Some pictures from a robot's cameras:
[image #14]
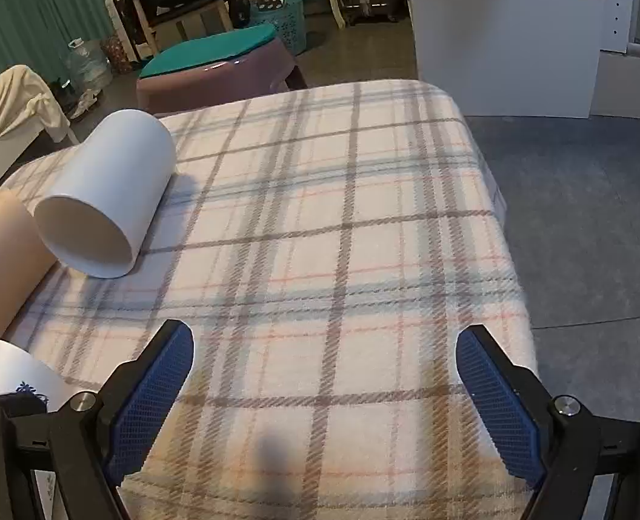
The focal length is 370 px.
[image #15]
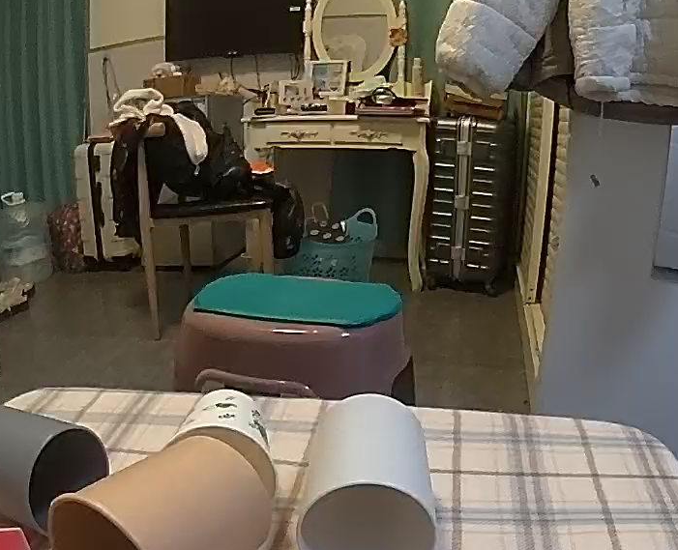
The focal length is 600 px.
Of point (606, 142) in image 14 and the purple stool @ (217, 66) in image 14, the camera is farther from point (606, 142) in image 14.
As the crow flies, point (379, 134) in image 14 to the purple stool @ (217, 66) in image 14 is 0.470 meters.
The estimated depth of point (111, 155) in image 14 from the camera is 0.192 meters.
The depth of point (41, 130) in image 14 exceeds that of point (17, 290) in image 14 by 1.130 meters.
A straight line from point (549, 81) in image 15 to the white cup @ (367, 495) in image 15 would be 0.942 meters long.
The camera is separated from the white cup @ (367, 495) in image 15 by 0.271 meters.
